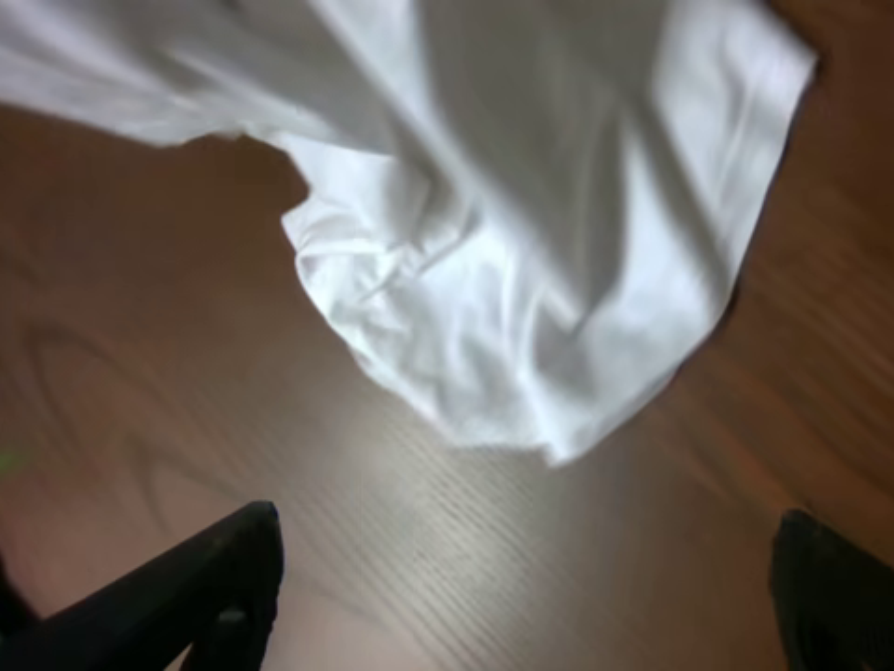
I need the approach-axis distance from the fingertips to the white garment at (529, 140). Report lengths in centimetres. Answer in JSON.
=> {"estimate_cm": 21.3}
